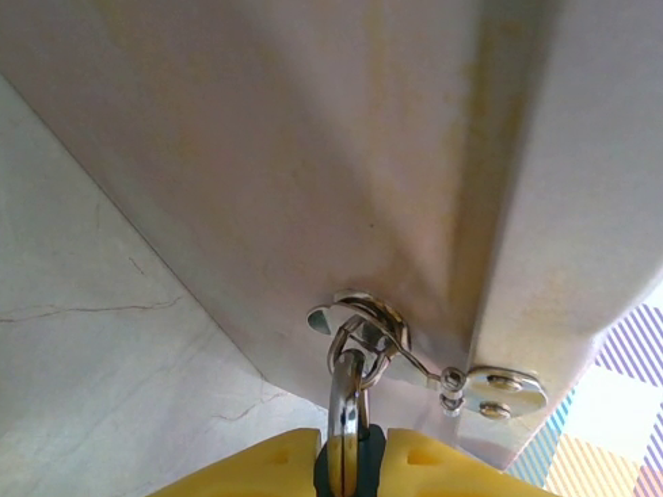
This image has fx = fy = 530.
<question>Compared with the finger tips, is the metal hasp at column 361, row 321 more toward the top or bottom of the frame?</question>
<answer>Top</answer>
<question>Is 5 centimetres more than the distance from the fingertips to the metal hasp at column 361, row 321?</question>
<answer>Yep</answer>
